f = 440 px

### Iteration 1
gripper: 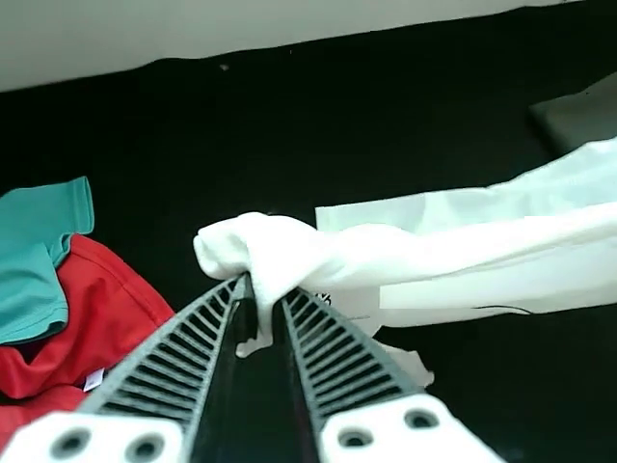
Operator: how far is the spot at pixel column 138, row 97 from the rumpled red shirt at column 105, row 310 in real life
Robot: ~0.285 metres
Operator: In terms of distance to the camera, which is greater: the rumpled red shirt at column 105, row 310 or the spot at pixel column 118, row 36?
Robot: The spot at pixel column 118, row 36
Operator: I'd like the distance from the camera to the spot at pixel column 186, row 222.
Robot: ~0.438 metres
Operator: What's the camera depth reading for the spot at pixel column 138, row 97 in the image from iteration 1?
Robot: ~0.538 metres
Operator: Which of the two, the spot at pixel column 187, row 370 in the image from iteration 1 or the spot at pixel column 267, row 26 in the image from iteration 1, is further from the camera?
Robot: The spot at pixel column 267, row 26 in the image from iteration 1

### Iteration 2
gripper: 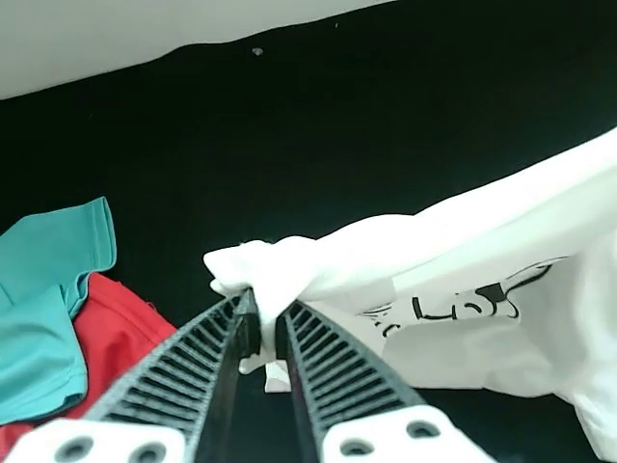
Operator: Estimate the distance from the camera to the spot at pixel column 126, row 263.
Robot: ~0.346 metres
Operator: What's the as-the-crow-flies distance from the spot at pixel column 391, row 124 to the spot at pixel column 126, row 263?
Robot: ~0.237 metres
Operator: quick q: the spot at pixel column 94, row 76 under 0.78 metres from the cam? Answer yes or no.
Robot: Yes
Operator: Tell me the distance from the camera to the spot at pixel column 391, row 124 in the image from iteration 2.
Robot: ~0.352 metres
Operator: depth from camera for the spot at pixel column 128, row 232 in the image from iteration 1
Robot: ~0.438 metres
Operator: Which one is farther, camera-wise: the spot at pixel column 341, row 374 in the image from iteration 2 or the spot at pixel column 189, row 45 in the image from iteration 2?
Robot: The spot at pixel column 189, row 45 in the image from iteration 2
